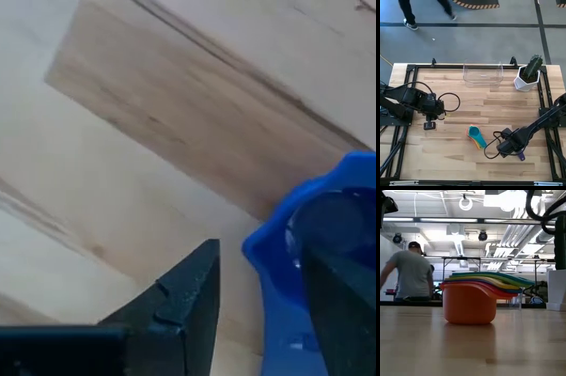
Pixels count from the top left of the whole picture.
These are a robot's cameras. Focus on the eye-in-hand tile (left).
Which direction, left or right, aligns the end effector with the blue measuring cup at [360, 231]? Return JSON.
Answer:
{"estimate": "right"}
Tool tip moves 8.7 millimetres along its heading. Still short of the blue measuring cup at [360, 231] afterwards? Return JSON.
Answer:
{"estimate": true}
